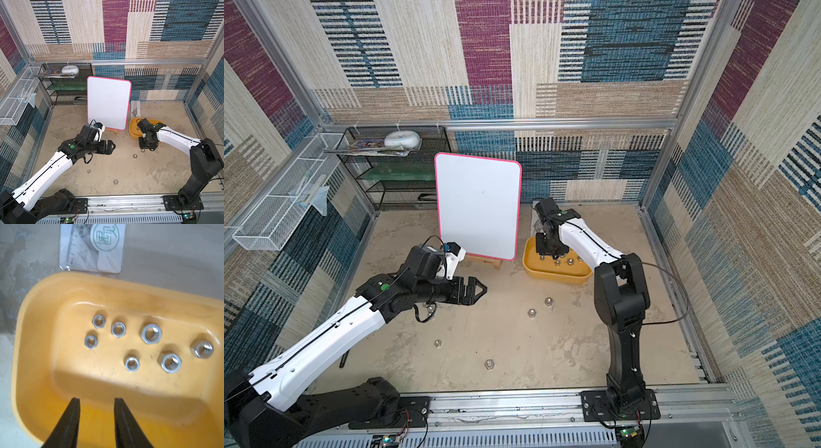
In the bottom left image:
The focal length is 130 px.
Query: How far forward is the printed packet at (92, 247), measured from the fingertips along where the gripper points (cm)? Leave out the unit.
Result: 12.4
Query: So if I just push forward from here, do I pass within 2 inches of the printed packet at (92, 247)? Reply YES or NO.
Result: NO.
